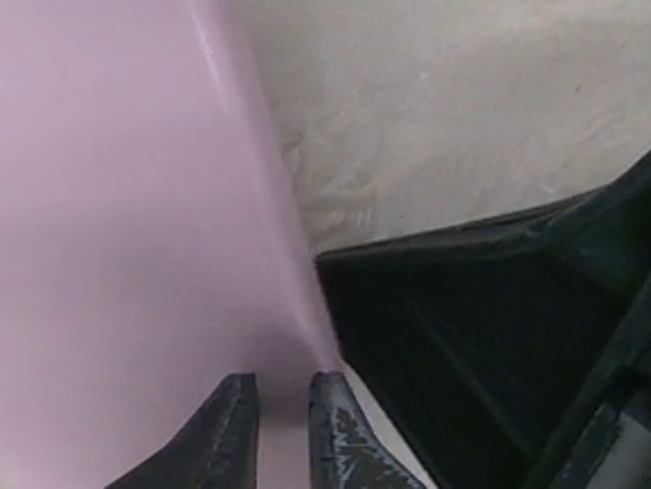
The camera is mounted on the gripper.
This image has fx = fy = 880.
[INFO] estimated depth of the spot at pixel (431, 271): 18.2 centimetres
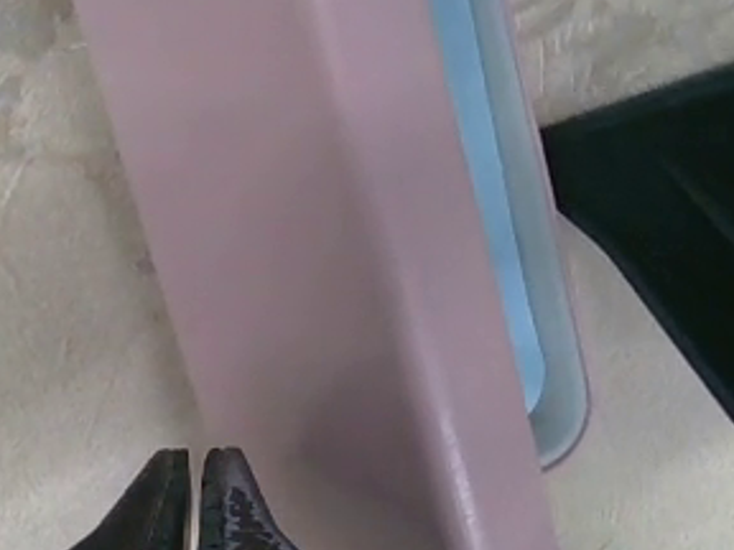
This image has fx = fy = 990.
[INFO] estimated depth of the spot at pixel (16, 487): 17.5 centimetres
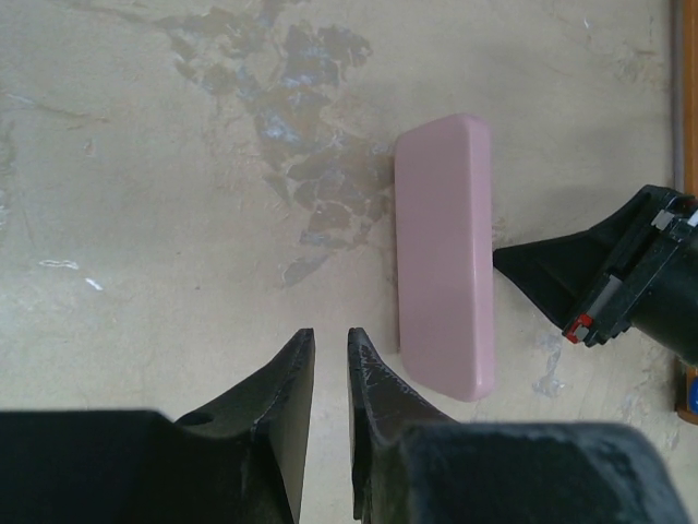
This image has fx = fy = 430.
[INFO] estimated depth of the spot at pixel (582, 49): 36.8 centimetres
